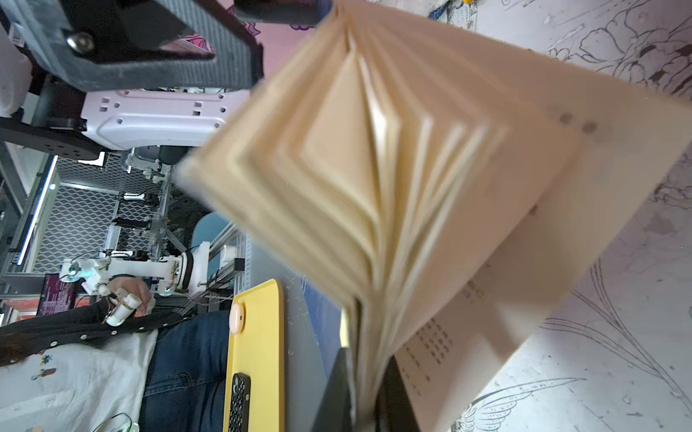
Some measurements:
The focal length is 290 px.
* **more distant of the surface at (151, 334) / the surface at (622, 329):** The surface at (151, 334)
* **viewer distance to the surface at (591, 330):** 0.189m
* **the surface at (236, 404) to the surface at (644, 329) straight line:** 0.681m
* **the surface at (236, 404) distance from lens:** 0.627m
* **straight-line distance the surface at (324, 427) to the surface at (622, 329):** 0.213m
